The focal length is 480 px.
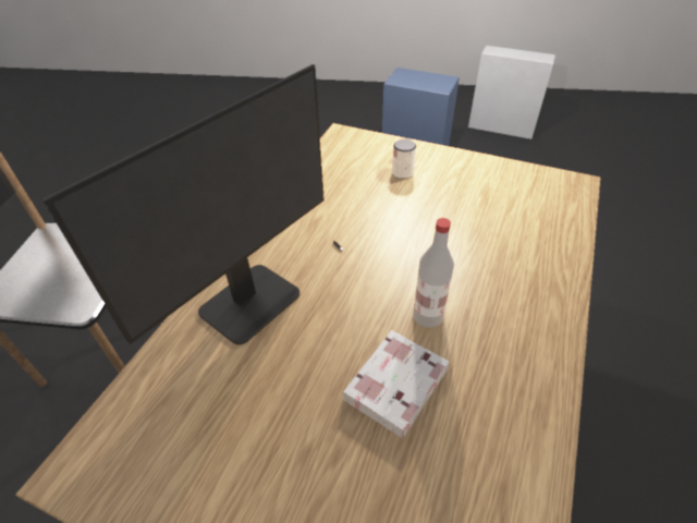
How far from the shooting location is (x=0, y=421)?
5.619 ft

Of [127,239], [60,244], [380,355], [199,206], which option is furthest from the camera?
[60,244]

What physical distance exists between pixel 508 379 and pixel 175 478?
711 mm

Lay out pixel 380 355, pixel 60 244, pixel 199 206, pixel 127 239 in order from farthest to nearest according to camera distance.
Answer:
pixel 60 244
pixel 380 355
pixel 199 206
pixel 127 239

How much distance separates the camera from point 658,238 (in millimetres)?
2323

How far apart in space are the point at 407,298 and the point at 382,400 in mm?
316

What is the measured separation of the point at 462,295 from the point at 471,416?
1.083ft

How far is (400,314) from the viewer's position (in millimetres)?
1179

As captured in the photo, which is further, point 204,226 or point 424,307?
point 424,307

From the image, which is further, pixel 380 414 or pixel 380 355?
pixel 380 355

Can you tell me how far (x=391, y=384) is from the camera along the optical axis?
1.004 m

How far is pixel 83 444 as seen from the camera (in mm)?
961

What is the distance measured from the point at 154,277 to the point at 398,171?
0.895 metres

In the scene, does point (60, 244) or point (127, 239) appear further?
point (60, 244)

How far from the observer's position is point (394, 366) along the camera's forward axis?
1033mm

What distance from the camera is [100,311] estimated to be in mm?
1485

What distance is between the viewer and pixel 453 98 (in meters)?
2.552

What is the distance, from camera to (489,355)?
1091 mm

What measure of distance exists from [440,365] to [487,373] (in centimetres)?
11.4

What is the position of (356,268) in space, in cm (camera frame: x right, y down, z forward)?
(2.2, 1.9, 129.1)

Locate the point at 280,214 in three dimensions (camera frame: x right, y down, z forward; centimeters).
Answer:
(-16.3, -11.3, 113.7)

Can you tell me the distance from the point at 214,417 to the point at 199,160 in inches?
20.71

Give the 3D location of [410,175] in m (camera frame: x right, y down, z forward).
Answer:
(0.203, -0.282, 1.569)
